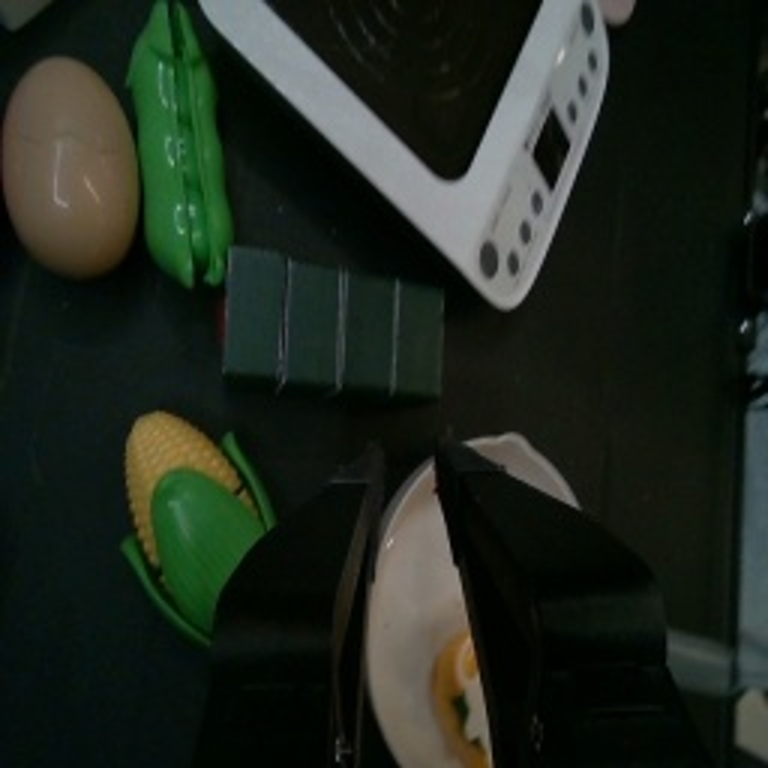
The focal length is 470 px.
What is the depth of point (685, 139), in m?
0.32
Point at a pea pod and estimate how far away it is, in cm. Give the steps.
Pixel: (187, 217)
Edges: (139, 147), (217, 139)
Span in the image = sqrt((217 - 139)**2 + (147 - 139)**2) = 78 px
True span ~ 2.8 cm
Depth = focal length * true span / span in the image = 470 * 2.8 / 78 = 16.9 cm
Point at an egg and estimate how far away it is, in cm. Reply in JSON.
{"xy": [70, 166], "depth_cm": 15.5}
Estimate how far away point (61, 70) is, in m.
0.16
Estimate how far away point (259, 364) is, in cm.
16.9
